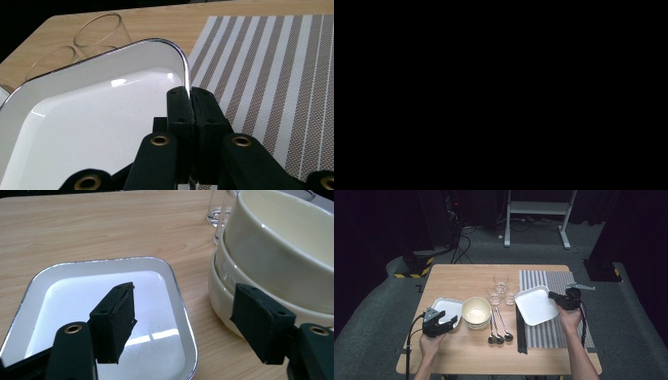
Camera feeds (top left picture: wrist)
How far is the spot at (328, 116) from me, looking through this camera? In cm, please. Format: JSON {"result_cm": 21.0}
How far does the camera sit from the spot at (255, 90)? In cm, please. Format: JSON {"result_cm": 25.7}
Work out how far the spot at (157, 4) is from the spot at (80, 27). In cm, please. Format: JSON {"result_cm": 119.9}
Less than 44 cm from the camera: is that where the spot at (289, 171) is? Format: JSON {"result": true}
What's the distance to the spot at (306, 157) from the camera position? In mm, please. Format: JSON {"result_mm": 194}
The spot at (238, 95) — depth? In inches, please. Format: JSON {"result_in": 10.2}
